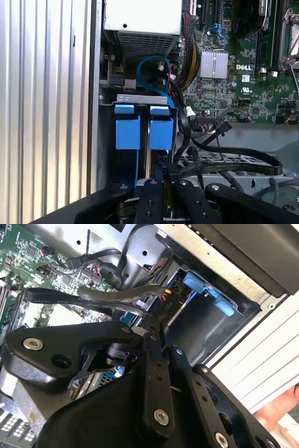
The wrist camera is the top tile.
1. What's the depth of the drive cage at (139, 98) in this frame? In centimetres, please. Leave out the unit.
16.1
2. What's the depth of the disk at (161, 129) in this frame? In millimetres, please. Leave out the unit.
163
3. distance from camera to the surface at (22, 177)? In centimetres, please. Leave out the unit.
30.7
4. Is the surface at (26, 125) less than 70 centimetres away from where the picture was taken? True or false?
True
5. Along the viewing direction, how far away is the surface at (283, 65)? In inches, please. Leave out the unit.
12.1
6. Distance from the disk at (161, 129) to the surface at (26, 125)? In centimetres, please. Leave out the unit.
25.4
